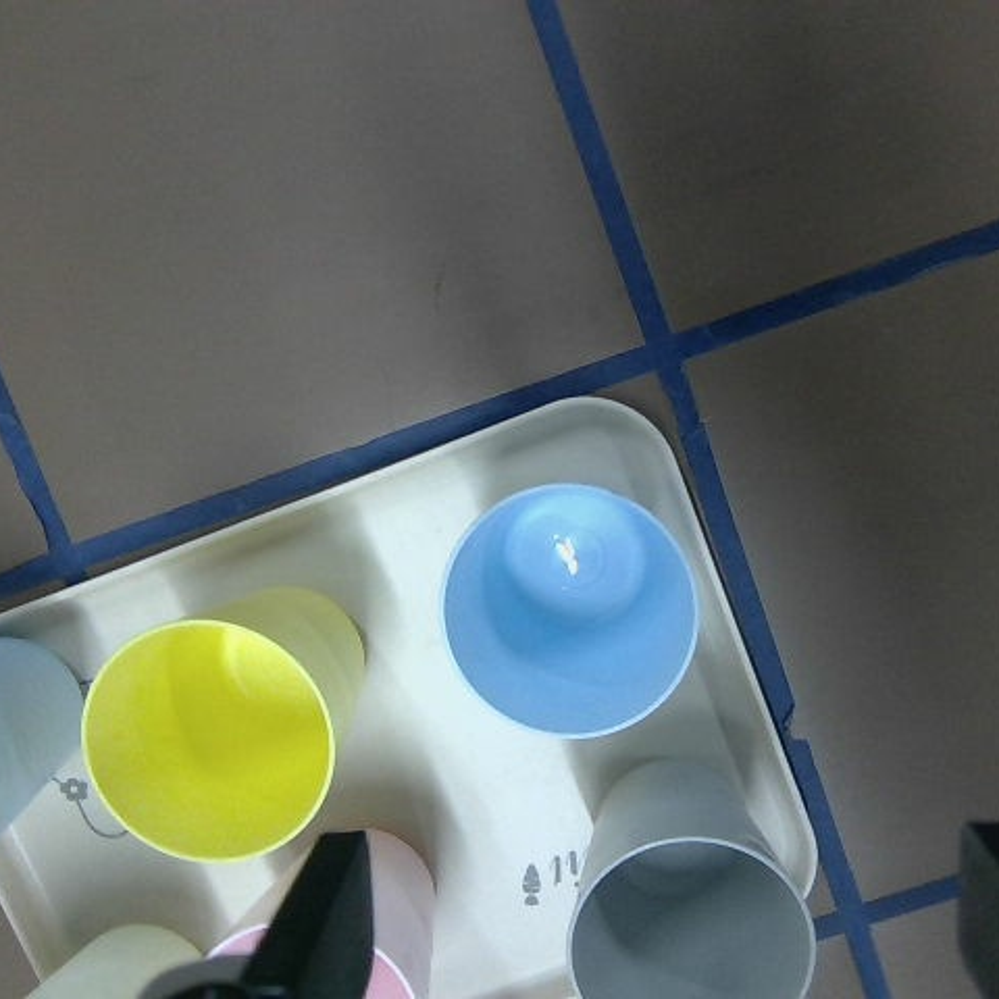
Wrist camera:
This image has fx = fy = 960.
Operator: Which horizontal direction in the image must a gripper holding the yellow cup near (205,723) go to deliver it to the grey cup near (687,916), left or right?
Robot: right
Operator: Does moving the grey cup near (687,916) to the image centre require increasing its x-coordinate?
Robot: no
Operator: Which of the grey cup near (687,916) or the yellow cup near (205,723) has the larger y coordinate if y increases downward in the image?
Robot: the grey cup
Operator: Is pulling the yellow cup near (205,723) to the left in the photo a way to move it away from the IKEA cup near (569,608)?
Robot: yes
